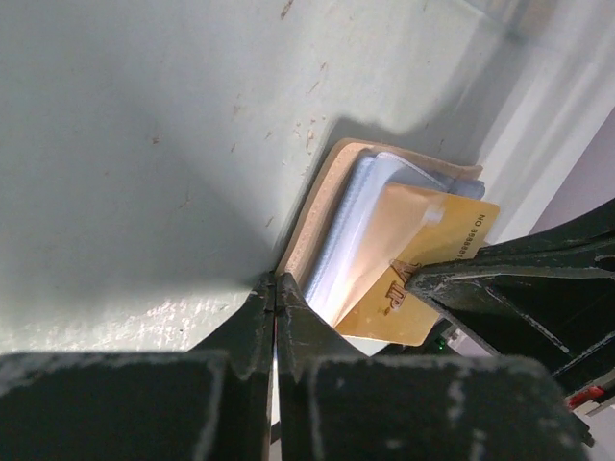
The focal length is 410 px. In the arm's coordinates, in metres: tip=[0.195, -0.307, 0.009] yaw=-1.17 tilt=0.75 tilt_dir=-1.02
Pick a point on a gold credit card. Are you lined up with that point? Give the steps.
Gold credit card: at (389, 288)
Going straight down, the gripper lands at: (270, 278)
Error right in the picture ≈ 0.057 m
Error up in the picture ≈ -0.037 m
Picture right, in the arm's axes = (cos(yaw), sin(yaw)) = (cos(-1.17), sin(-1.17)) = (0.390, -0.921)
Picture up, in the arm's axes = (-sin(yaw), cos(yaw)) = (0.921, 0.390)
Move = error right × picture right + error up × picture up = 0.057 × (0.390, -0.921) + (-0.037) × (0.921, 0.390) = (-0.012, -0.067) m
New position = tip + move = (0.195, -0.307) + (-0.012, -0.067) = (0.183, -0.374) m
Length of the move = √((-0.012)² + (-0.067)²) = 0.068 m
Lined up (within 0.02 m)? 0.068 ≥ 0.02, so no
